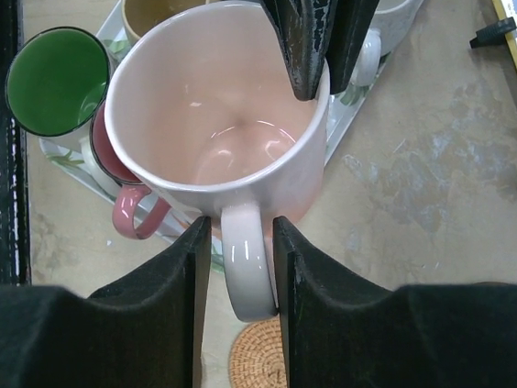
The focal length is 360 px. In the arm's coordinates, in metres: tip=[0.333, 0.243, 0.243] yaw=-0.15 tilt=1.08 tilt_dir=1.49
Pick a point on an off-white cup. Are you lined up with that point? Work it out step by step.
Off-white cup: at (204, 75)
Where the gripper would land if lowered straight down: (241, 223)
Gap right in the image ≈ -0.019 m
Gap up in the image ≈ 0.073 m
Image right, in the arm's axes = (cos(yaw), sin(yaw)) = (cos(-0.15), sin(-0.15)) = (0.989, -0.149)
Image up, in the arm's axes = (-sin(yaw), cos(yaw)) = (0.149, 0.989)
Move = gap right · image right + gap up · image up = -0.019 · (0.989, -0.149) + 0.073 · (0.149, 0.989) = (-0.008, 0.075) m
Target = tip + move = (0.333, 0.243) + (-0.008, 0.075) = (0.325, 0.318) m
Distance to move = √((-0.008)² + 0.075²) = 0.075 m
Lined up (within 0.02 m)? 0.075 ≥ 0.02, so no
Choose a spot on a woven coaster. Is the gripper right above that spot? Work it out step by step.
Woven coaster: at (258, 364)
Where the gripper would land if lowered straight down: (241, 223)
Gap right in the image ≈ -0.015 m, after correcting for the viewing angle (in raw pixels, the point is right of the landing spot)
Gap up in the image ≈ -0.121 m
Image right, in the arm's axes = (cos(yaw), sin(yaw)) = (cos(-0.15), sin(-0.15)) = (0.989, -0.149)
Image up, in the arm's axes = (-sin(yaw), cos(yaw)) = (0.149, 0.989)
Move = gap right · image right + gap up · image up = -0.015 · (0.989, -0.149) + (-0.121) · (0.149, 0.989) = (-0.033, -0.117) m
Target = tip + move = (0.333, 0.243) + (-0.033, -0.117) = (0.300, 0.126) m
Distance to move = √((-0.033)² + (-0.117)²) = 0.122 m
Lined up (within 0.02 m)? 0.122 ≥ 0.02, so no
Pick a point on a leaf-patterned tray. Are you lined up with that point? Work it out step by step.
Leaf-patterned tray: at (345, 105)
Where the gripper would land if lowered straight down: (241, 223)
Gap right in the image ≈ 0.080 m
Gap up in the image ≈ 0.141 m
Image right, in the arm's axes = (cos(yaw), sin(yaw)) = (cos(-0.15), sin(-0.15)) = (0.989, -0.149)
Image up, in the arm's axes = (-sin(yaw), cos(yaw)) = (0.149, 0.989)
Move = gap right · image right + gap up · image up = 0.080 · (0.989, -0.149) + 0.141 · (0.149, 0.989) = (0.100, 0.128) m
Target = tip + move = (0.333, 0.243) + (0.100, 0.128) = (0.433, 0.371) m
Distance to move = √(0.100² + 0.128²) = 0.162 m
Lined up (within 0.02 m)? 0.162 ≥ 0.02, so no
